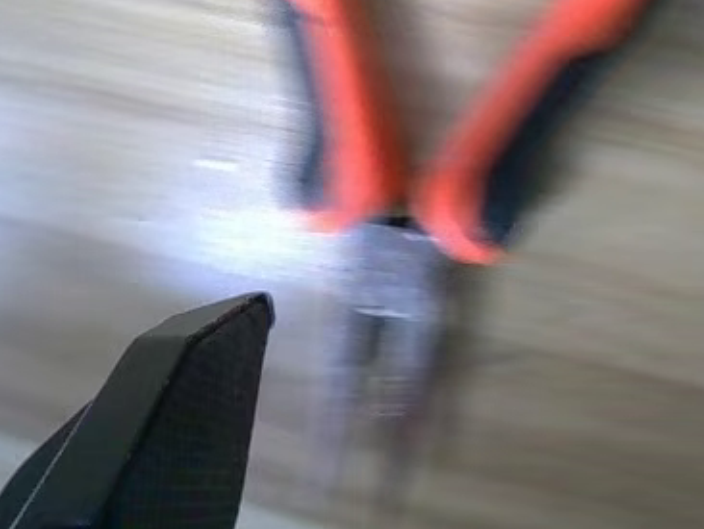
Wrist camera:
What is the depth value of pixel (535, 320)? ~5.8 inches
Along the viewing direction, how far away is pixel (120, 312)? ~6.8 inches
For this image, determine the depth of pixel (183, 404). ~3.0 inches
